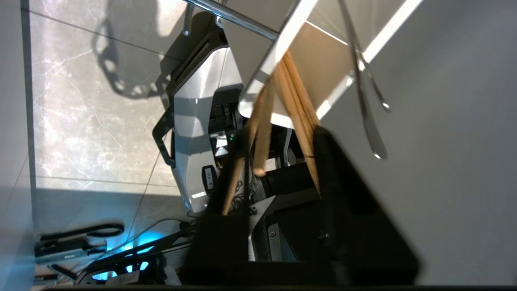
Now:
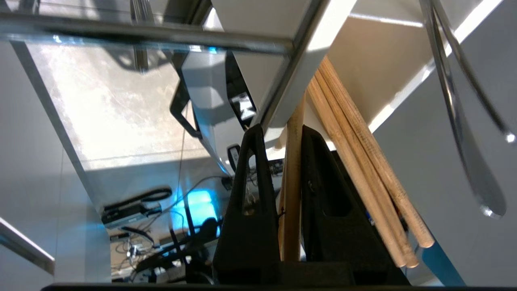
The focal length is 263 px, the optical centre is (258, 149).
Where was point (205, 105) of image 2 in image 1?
[186, 134]
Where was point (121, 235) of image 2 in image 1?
[48, 277]
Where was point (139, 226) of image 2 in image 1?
[73, 268]
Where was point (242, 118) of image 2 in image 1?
[216, 155]
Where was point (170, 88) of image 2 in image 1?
[153, 118]
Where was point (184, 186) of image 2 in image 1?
[139, 225]
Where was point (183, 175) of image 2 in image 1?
[142, 211]
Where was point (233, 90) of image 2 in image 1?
[214, 126]
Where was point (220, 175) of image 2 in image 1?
[180, 218]
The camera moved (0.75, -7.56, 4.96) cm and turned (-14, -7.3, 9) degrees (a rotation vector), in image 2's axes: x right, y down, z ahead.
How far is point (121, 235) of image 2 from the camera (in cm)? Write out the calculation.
In image 1: (48, 277)
Lens distortion: small
Corrected for the turn = (48, 277) rotated by (14, 7.3, -9) degrees = (127, 221)
Shift in y = 221 - 235 = -14 px
Pixels from centre = 221 - 149 = 72 px
Depth = (focal length * move down - pixels from centre * move ahead) / shift = (263 * (-7.56) - 72 * 4.96) / (-14) = (-1988.28 - 357.12) / (-14) = -2345.4 / (-14) = 167.5 cm
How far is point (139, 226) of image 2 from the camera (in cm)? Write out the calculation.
In image 1: (73, 268)
Lens distortion: small
Corrected for the turn = (73, 268) rotated by (14, 7.3, -9) degrees = (144, 212)
Shift in y = 212 - 226 = -14 px
Pixels from centre = 212 - 149 = 63 px
Depth = (focal length * move down - pixels from centre * move ahead) / shift = (263 * (-7.56) - 63 * 4.96) / (-14) = (-1988.28 - 312.48) / (-14) = -2300.76 / (-14) = 164.3 cm
